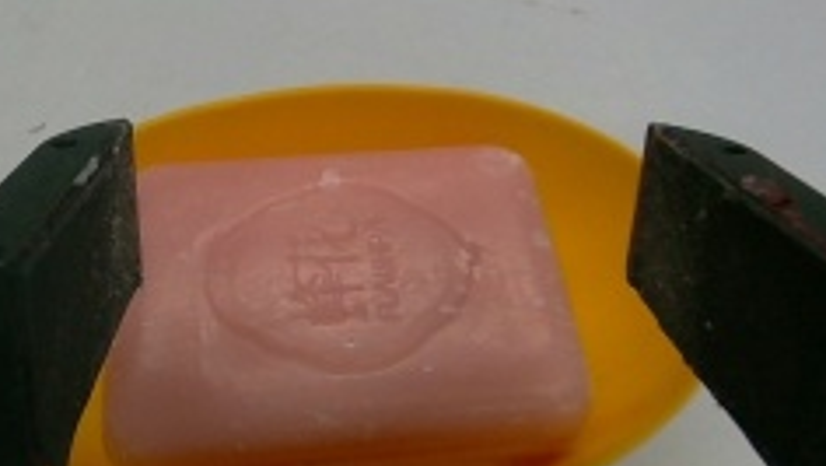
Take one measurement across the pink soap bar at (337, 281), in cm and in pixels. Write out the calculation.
True span ≈ 5.2 cm
Edges: (328, 154), (350, 462)
Apparent span = √((350 − 328)² + (462 − 154)²) = 309 px
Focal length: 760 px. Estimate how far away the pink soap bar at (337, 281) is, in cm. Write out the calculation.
Distance = focal length × true span ÷ apparent span = 760 × 5.2 ÷ 309 = 12.8 cm
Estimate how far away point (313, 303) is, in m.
0.12
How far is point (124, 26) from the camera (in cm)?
22.3
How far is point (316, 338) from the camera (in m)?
0.12
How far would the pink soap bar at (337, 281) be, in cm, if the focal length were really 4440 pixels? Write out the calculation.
Distance = focal length × true span ÷ apparent span = 4440 × 5.2 ÷ 309 = 74.7 cm
